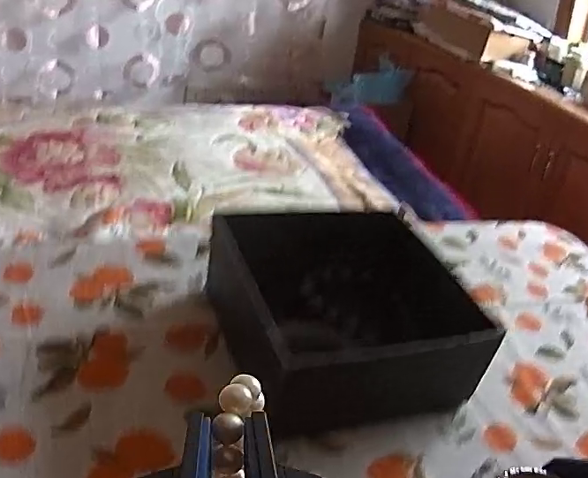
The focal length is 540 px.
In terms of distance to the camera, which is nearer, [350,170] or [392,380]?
[392,380]

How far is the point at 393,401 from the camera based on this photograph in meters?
0.264

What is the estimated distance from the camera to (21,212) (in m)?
0.882

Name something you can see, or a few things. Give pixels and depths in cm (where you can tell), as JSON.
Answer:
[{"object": "wooden sideboard", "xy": [582, 170], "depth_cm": 139.8}, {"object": "white pearl necklace", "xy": [238, 400]}]

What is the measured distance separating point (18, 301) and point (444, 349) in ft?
0.801

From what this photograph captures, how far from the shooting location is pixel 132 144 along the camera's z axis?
117.7 centimetres

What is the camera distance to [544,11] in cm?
187.7

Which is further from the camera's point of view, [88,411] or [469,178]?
[469,178]

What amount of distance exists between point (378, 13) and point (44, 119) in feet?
5.175

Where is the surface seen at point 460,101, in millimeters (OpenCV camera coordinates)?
(593, -491, 1825)

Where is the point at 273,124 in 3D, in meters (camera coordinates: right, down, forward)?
(-0.051, -0.305, 1.423)

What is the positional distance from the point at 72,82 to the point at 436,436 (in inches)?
79.88

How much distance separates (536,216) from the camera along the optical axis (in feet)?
5.144

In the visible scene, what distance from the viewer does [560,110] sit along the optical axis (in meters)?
1.446

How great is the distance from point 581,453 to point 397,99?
186.8 centimetres

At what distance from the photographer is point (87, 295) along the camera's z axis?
316 millimetres

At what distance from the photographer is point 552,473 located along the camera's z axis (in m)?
0.199

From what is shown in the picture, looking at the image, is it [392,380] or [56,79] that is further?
[56,79]
